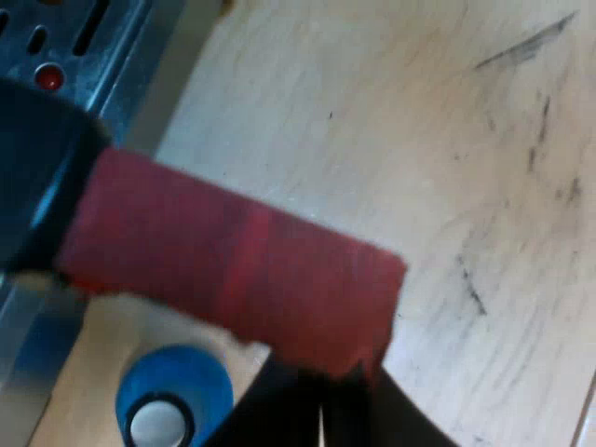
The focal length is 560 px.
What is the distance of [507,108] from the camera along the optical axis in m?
0.30

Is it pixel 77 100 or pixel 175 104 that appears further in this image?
pixel 175 104

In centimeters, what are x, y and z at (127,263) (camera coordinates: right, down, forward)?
(-2.3, 0.3, 7.3)

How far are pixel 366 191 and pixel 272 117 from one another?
0.06m

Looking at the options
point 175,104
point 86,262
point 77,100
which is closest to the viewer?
point 86,262

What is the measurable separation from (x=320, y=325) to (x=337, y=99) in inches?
8.99

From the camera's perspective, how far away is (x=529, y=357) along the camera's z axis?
0.28 metres

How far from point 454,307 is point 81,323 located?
0.584 ft

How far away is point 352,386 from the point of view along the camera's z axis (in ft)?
0.28

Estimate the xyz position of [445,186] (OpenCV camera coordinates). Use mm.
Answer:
(72, -26, 291)

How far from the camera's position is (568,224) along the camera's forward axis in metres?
0.29

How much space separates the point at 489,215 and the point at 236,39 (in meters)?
0.16

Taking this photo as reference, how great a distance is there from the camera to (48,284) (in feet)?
0.71

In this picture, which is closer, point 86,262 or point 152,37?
point 86,262

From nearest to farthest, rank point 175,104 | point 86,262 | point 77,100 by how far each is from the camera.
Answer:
point 86,262
point 77,100
point 175,104

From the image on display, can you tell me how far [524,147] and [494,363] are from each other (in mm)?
113

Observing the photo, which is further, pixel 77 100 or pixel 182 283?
pixel 77 100

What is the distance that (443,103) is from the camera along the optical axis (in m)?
0.30

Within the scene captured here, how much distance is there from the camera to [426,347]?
278 millimetres

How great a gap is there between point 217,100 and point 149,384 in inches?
5.54

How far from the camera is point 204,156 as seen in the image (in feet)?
0.92

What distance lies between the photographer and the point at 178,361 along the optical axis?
0.25m

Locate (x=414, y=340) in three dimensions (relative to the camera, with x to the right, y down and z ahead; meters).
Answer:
(0.054, 0.050, 0.278)
